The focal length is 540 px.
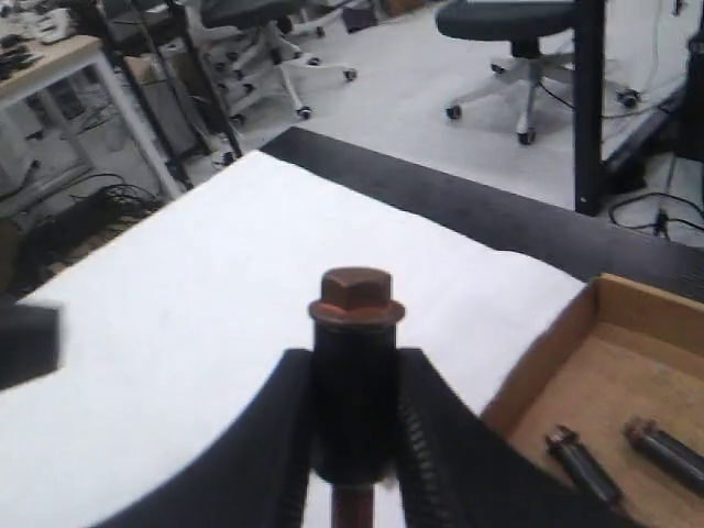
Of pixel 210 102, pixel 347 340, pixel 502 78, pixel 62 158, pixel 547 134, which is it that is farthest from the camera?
pixel 62 158

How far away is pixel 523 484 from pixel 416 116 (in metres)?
2.093

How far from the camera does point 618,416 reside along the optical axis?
1.087 feet

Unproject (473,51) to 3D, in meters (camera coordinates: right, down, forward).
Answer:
(0.525, -0.815, 2.348)

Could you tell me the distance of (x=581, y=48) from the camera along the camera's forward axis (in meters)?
1.233

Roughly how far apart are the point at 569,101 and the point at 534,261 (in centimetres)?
162.6

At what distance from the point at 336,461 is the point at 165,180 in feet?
6.482

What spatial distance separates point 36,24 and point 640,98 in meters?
1.919

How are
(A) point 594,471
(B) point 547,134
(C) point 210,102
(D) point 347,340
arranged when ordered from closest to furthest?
(D) point 347,340, (A) point 594,471, (B) point 547,134, (C) point 210,102

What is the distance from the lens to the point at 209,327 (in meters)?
0.495

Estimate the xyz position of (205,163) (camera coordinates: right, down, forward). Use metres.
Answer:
(-0.618, -0.324, 2.289)

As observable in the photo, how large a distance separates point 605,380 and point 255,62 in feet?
8.956

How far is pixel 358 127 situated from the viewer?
2150mm

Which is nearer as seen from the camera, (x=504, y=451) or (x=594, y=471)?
(x=504, y=451)

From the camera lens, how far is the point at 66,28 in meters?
1.655

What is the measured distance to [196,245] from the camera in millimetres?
596

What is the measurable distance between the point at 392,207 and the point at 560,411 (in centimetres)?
26.3

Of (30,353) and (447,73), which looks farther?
(447,73)

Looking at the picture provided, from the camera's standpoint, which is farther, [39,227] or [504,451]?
[39,227]

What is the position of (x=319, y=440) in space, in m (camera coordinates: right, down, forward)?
(-0.007, 0.041, 0.110)

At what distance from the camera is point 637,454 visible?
1.026ft

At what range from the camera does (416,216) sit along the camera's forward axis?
52.5 centimetres

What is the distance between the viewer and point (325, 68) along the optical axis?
2661 millimetres
